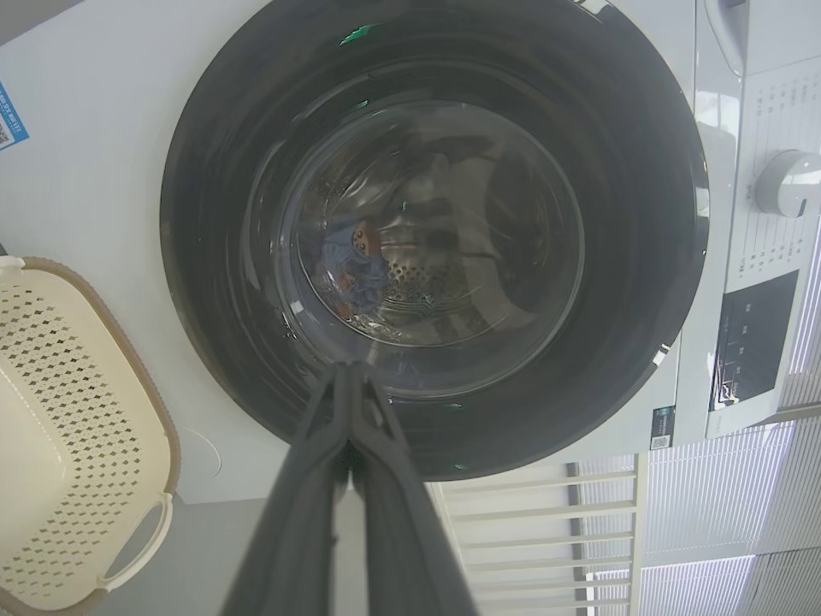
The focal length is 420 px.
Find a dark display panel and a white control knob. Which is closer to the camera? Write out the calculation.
Dark display panel: pixel (752, 338), depth ~ 39.4 cm
White control knob: pixel (792, 183), depth ~ 31.4 cm
Comparison: 31.4 < 39.4
Closer to the camera: white control knob
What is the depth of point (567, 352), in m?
0.386
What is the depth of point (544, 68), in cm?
29.2
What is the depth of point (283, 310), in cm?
41.9
